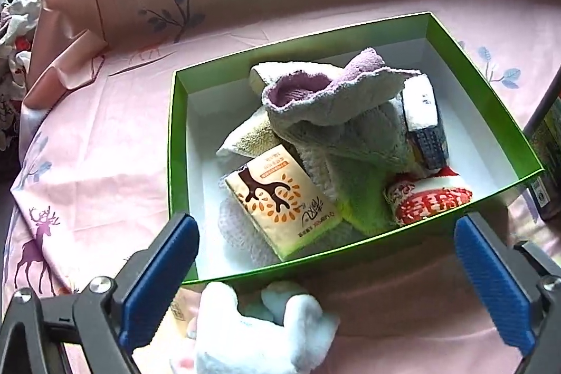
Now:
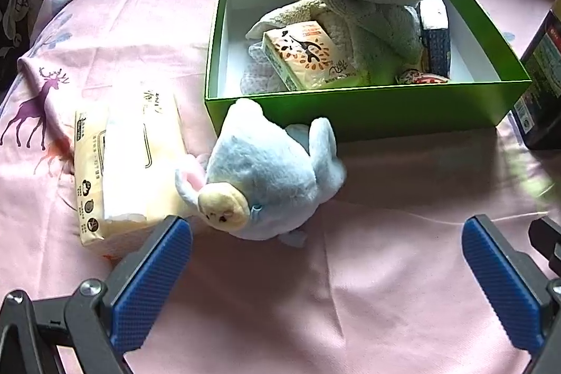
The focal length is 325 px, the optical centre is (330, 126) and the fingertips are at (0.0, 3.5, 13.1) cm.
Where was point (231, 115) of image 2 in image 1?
[204, 307]
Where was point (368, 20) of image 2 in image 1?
[337, 146]
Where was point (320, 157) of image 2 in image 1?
[298, 349]
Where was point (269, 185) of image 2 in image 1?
out of view
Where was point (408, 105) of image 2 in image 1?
[398, 240]
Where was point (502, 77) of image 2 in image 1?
[511, 166]
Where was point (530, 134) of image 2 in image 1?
[546, 208]
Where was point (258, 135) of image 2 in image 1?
[230, 346]
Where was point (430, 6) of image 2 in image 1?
[415, 91]
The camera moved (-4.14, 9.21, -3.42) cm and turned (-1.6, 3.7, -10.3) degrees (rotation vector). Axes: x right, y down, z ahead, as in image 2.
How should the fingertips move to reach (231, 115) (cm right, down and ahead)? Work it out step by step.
Match in image 1: (204, 307)
Lens distortion: too large to triangulate
Depth ≈ 17.6 cm
Right of the camera = (x − centre x) × depth ÷ focal length = (231 − 330) × 17.6 ÷ 325 = -5.4 cm
Down from the camera = (y − centre y) × depth ÷ focal length = (115 − 126) × 17.6 ÷ 325 = -0.6 cm
From the fingertips = (right, down, depth) − fingertips = (-5.4, -0.6, 17.6) − (0.0, 3.5, 13.1) = (-5.4, -4.1, 4.5) cm
If I closed now, would that point be between the fingertips? no
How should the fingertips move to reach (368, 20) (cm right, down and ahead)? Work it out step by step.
Match in image 1: (337, 146)
Lens distortion: small
Without the rotation = (337, 146) rotated by (1.6, -3.7, 10.3) degrees = (313, 136)
Parallax in y = 136 − 20 = 116 px
Pixels from centre = 136 − 126 = 10 px
Depth = (focal length × move down − pixels from centre × move ahead) ÷ parallax = (325 × 9.21 − 10 × (-3.42)) ÷ 116 = (2993.25 − (-34.2)) ÷ 116 = 3027.45 ÷ 116 = 26.1 cm
Right of the camera ≈ 3.1 cm
Down from the camera ≈ -8.9 cm
From the fingertips = (right, down, depth) − fingertips = (3.1, -8.9, 26.1) − (0.0, 3.5, 13.1) = (3.1, -12.4, 13.0) cm
If I closed now, would that point be between the fingertips? no
